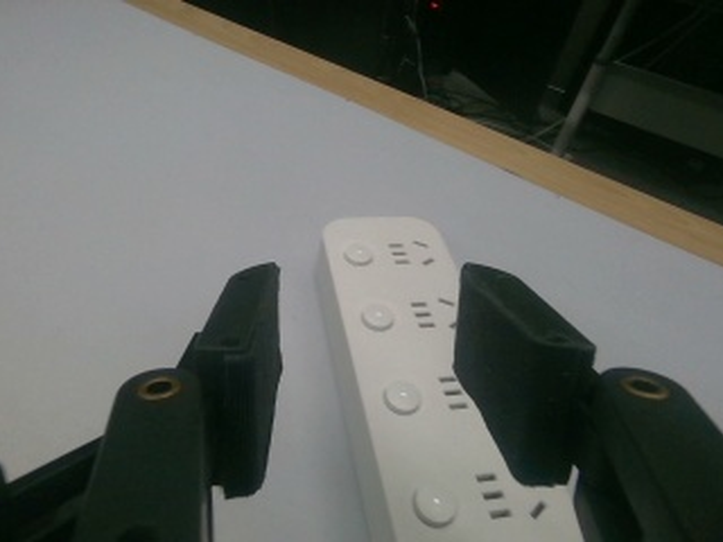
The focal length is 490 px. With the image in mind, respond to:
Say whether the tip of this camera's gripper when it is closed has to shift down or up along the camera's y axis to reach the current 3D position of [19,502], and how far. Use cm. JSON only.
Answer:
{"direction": "down", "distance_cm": 2.1}

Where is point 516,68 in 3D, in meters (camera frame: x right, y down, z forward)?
(0.526, -0.696, 1.737)

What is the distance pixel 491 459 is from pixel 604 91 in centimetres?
154.5

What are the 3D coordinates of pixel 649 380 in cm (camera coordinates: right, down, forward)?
(4.0, 1.5, 7.2)

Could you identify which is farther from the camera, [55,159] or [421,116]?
[421,116]

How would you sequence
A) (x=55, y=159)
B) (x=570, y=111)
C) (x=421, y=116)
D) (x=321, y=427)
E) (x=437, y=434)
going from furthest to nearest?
(x=570, y=111), (x=421, y=116), (x=55, y=159), (x=321, y=427), (x=437, y=434)

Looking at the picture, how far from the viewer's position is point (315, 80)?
478 mm

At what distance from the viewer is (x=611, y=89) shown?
144.6 cm

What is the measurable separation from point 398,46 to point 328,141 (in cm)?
165.7

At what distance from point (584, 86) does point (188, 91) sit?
4.619 ft

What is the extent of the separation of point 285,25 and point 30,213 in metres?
1.609

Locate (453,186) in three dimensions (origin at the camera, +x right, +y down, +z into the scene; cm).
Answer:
(6.6, -6.2, 36.8)

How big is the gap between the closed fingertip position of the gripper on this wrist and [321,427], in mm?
123

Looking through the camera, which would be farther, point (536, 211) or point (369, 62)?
point (369, 62)

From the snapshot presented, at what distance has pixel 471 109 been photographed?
1913mm

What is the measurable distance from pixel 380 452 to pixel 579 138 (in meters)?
1.847

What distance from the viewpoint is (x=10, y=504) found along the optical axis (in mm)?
52

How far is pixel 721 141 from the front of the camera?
1313 mm

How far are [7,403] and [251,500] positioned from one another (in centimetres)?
11.4

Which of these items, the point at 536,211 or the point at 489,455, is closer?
the point at 489,455

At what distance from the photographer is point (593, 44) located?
5.125 feet

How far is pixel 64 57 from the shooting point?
427 millimetres

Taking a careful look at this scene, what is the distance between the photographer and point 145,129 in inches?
14.31

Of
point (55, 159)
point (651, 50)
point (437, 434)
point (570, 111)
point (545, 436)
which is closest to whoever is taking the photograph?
point (545, 436)

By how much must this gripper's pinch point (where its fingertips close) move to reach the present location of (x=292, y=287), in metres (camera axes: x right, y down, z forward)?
(-0.037, 0.003, 0.160)

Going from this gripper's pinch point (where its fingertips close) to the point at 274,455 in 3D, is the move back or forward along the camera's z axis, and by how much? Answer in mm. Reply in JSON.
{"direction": "forward", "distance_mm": 91}

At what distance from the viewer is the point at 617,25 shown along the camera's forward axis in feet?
4.622
